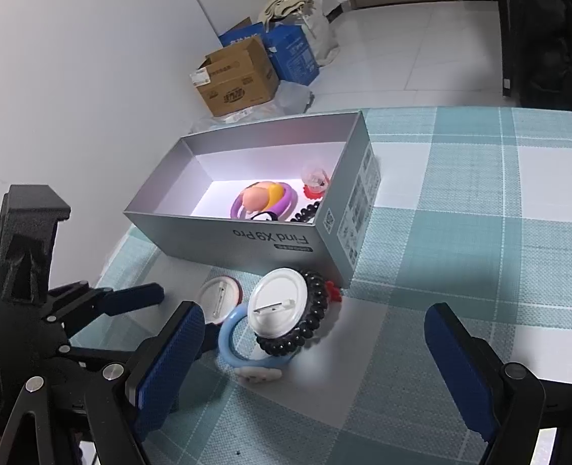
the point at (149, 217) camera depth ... 21.7 cm.
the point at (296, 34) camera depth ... 116.5 cm.
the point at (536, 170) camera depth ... 16.8 cm.
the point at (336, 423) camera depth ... 13.7 cm.
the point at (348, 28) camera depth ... 169.8 cm.
